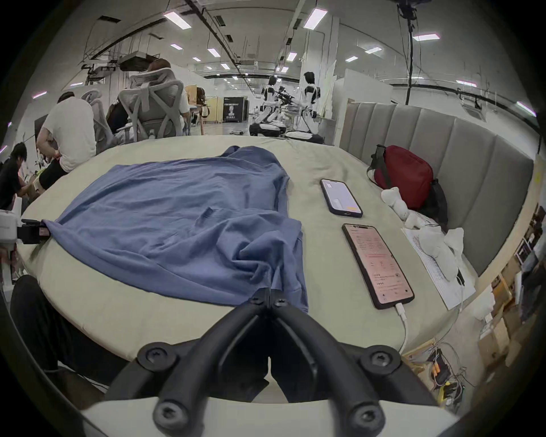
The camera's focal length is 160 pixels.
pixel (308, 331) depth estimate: 61 millimeters
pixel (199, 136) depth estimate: 912 millimeters
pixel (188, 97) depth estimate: 1415 millimeters
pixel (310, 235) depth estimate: 254 millimeters
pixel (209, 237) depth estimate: 194 millimeters
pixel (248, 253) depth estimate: 178 millimeters
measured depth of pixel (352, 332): 131 millimeters
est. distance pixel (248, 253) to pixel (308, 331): 125 millimeters
